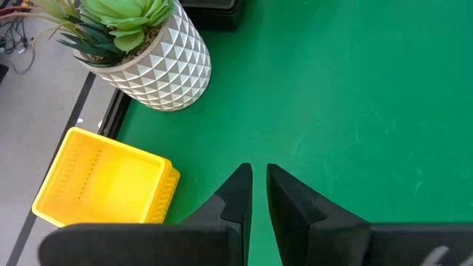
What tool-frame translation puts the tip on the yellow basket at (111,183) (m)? left by 0.194, down by 0.127, forward by 0.201
